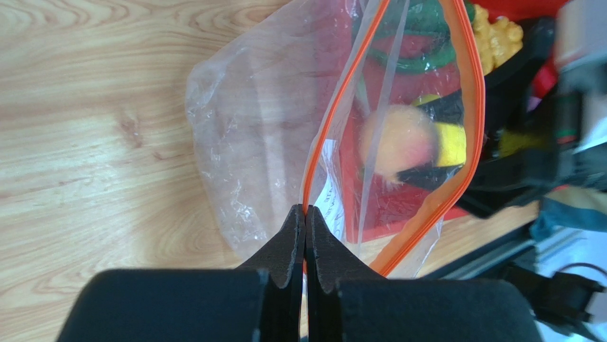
**Please estimate how far the surface at (315, 220) lies from the surface at (408, 137).
(A) 86 millimeters
(B) 176 millimeters**
B

**Given the surface at (315, 220) and the surface at (538, 143), return the one closer to the camera.
(A) the surface at (538, 143)
(B) the surface at (315, 220)**
B

**Which is farther from the spot the photo was taken from, the surface at (223, 200) or the surface at (408, 137)?
(A) the surface at (223, 200)
(B) the surface at (408, 137)**
A

**Need depth of the surface at (176, 256) from the camera.
(A) 156 millimeters
(B) 304 millimeters
(C) 80 millimeters
(D) 592 millimeters**
B

**How far into the scene is the surface at (67, 120), counting from the camera?
(A) 250 millimeters
(B) 493 millimeters**
A

**Estimate depth: the surface at (120, 84).
(A) 446 millimeters
(B) 263 millimeters
(C) 155 millimeters**
B

